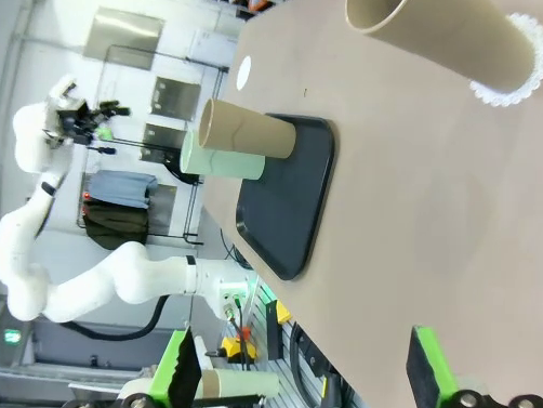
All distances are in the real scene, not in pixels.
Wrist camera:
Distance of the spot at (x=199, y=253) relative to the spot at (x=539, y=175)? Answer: Roughly 444.5 centimeters.
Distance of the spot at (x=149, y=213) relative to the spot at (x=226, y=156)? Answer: Roughly 387.9 centimeters.
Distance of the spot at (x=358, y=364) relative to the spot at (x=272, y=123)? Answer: Roughly 41.2 centimeters.
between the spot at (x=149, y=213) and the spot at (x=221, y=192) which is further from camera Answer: The spot at (x=149, y=213).
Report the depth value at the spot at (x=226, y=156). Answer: Roughly 75.5 centimeters.
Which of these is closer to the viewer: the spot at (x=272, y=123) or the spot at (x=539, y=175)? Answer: The spot at (x=539, y=175).
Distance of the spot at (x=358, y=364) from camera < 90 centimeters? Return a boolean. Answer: True
